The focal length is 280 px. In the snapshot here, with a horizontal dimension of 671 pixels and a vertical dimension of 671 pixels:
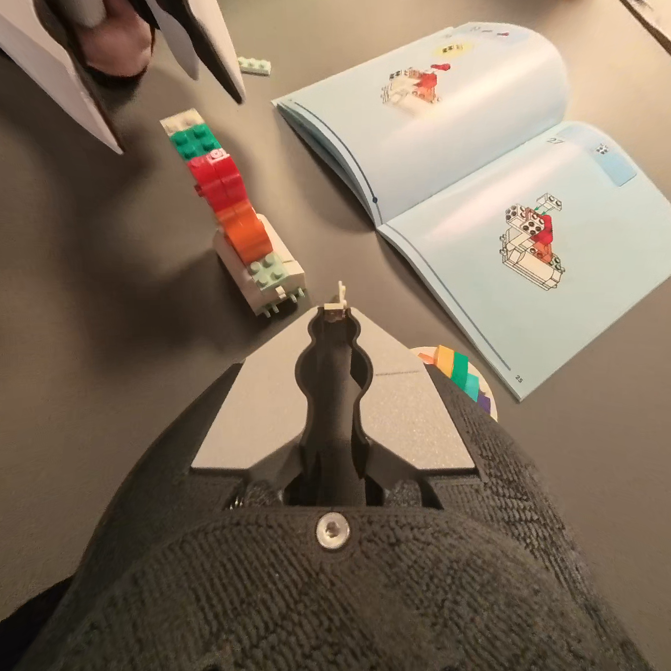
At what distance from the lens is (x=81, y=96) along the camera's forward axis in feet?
0.335

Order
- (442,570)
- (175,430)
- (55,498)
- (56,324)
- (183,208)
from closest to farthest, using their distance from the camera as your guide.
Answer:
(442,570)
(175,430)
(55,498)
(56,324)
(183,208)

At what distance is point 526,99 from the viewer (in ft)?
0.609

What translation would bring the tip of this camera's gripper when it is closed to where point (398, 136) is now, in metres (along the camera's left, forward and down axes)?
(-0.038, 0.015, -0.105)

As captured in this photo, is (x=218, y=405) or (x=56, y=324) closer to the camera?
(x=218, y=405)

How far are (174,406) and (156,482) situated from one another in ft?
0.284

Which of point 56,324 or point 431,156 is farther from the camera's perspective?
point 431,156

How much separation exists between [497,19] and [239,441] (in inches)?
14.82

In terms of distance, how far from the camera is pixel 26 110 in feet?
0.613

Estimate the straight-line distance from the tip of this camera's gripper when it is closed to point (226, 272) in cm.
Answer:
6.6

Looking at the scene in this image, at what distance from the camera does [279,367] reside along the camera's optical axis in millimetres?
95

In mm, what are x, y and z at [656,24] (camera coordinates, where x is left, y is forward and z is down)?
(-280, 246, -271)

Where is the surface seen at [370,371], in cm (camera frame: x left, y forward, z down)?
(-1.2, 9.3, 1.2)

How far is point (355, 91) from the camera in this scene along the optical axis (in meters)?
0.184

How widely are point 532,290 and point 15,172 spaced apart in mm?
320

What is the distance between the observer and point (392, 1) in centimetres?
23.9

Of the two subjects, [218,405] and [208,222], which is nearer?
[218,405]

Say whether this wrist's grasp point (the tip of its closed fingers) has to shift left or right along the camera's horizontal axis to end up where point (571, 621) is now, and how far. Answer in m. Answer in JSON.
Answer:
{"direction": "right", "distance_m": 0.034}

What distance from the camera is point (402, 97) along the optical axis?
175 mm

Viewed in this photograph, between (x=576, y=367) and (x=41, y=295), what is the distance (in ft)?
0.962

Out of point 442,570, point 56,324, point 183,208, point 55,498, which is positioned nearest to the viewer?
point 442,570

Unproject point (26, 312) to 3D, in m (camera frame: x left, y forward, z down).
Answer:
(0.163, 0.148, -0.012)

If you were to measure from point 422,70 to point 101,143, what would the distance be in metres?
0.215

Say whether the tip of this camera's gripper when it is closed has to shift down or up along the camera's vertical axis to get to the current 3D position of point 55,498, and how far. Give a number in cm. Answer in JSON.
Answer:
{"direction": "down", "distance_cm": 8.6}

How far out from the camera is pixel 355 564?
0.151ft

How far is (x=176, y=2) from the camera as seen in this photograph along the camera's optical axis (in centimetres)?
11.2

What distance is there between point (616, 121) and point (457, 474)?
0.302m
